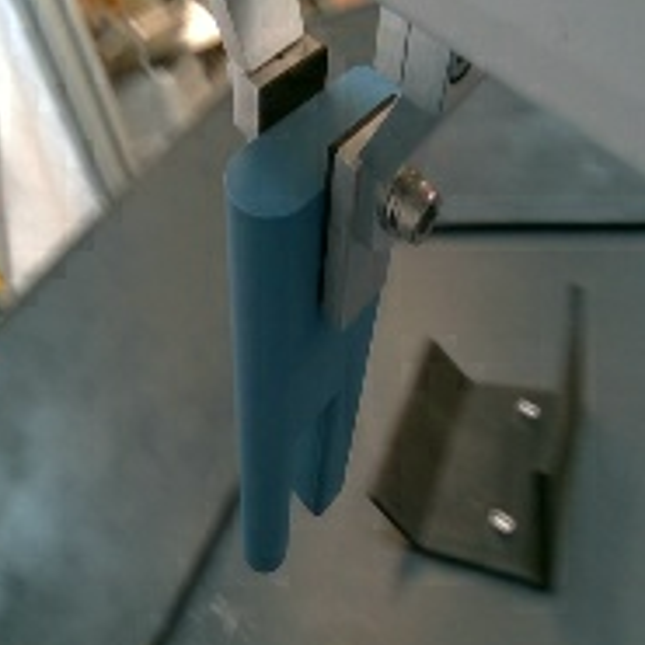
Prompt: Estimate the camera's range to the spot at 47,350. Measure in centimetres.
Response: About 39.7 cm

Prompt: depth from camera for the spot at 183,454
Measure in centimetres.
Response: About 40.7 cm

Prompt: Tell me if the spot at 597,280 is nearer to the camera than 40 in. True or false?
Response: True

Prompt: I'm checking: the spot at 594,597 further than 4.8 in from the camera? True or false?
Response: True

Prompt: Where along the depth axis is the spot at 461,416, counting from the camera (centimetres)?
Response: About 40.1 cm

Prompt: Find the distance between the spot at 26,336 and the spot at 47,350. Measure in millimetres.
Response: About 17 mm

